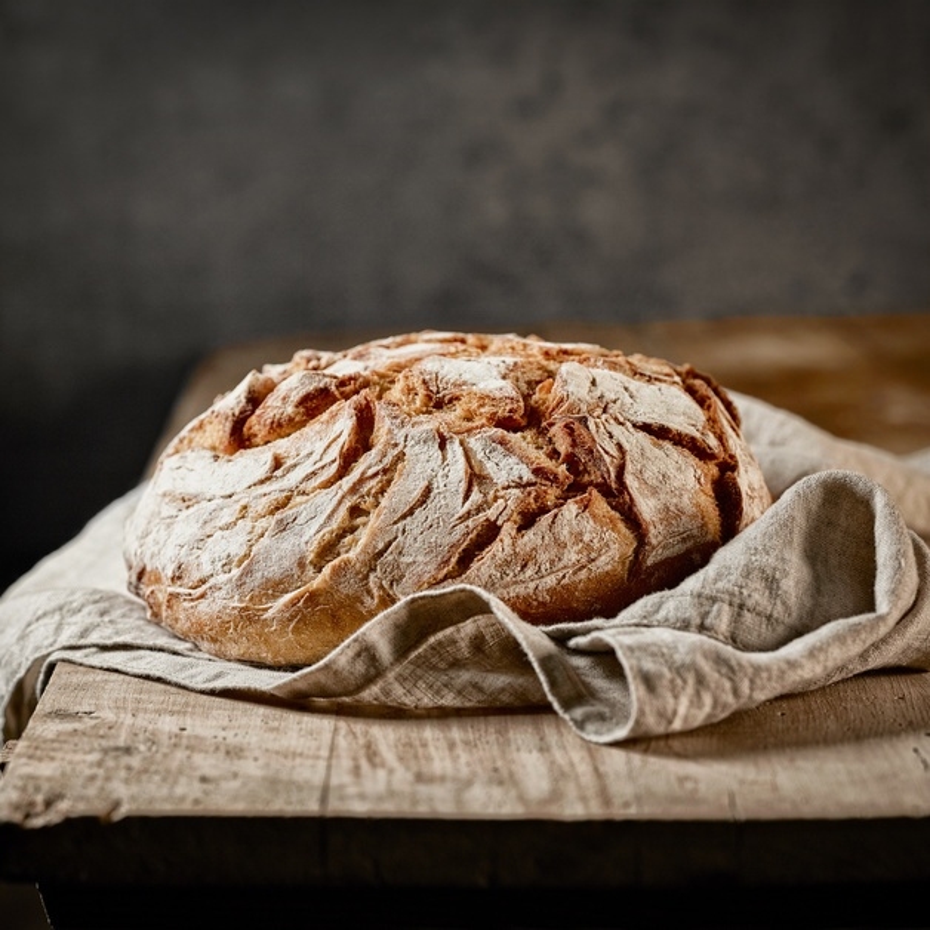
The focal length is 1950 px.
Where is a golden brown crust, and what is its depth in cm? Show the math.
Pixel: (437, 487)
Edge pixels: (131, 532), (744, 443)
Span in the image = sqrt((744 - 131)**2 + (532 - 443)**2) = 619 px
True span ~ 24.5 cm
Depth = focal length * true span / span in the image = 1950 * 24.5 / 619 = 77.2 cm
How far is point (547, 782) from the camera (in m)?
0.671
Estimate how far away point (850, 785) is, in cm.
67.0
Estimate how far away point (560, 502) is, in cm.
75.8
